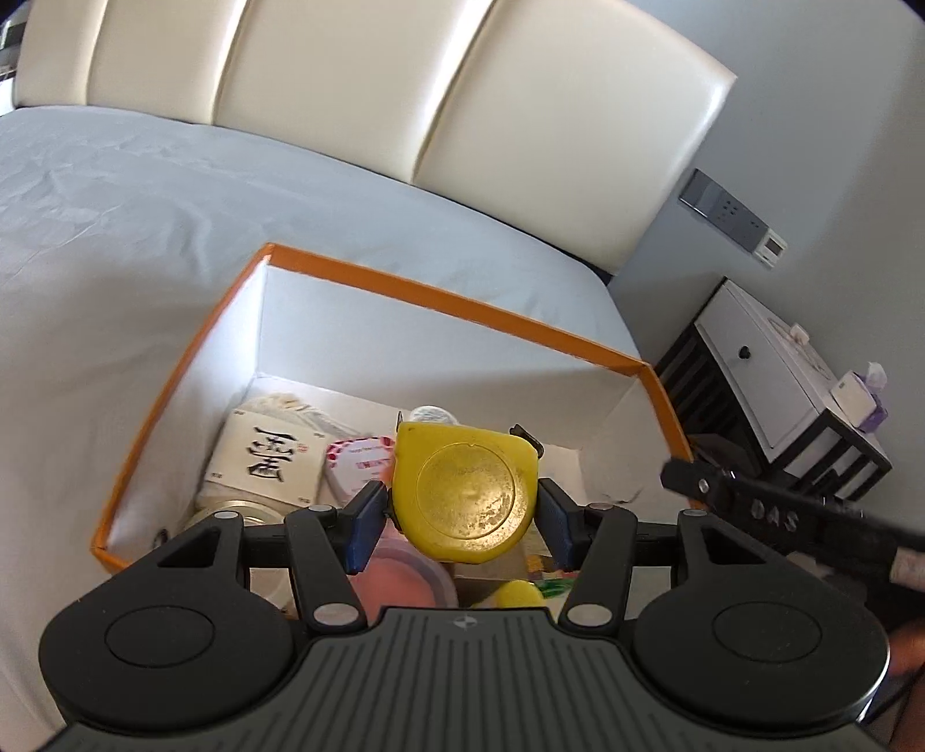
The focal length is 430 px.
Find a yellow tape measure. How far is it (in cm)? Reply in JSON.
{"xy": [462, 492], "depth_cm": 13.2}
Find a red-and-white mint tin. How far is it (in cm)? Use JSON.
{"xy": [362, 463], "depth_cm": 27.4}
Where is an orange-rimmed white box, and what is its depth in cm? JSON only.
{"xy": [439, 301], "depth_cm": 28.3}
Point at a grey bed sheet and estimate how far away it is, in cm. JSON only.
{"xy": [116, 231], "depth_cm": 36.4}
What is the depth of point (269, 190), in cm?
56.0
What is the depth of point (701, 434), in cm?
119.1
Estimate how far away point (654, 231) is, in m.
0.866
